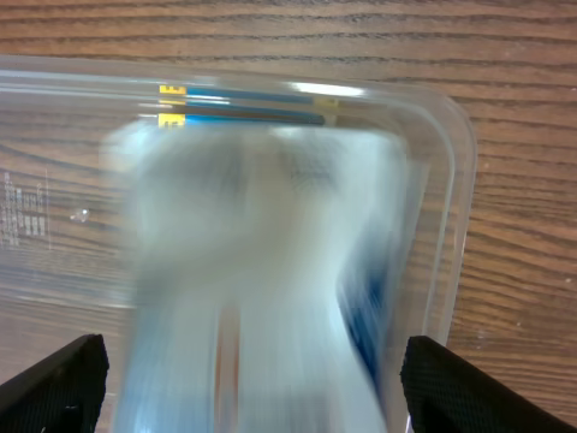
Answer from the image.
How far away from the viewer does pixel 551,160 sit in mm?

216

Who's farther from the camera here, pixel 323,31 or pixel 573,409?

pixel 573,409

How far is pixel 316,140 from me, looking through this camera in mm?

202

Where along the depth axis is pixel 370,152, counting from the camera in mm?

206

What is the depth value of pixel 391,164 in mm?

209

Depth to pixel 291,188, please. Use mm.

207

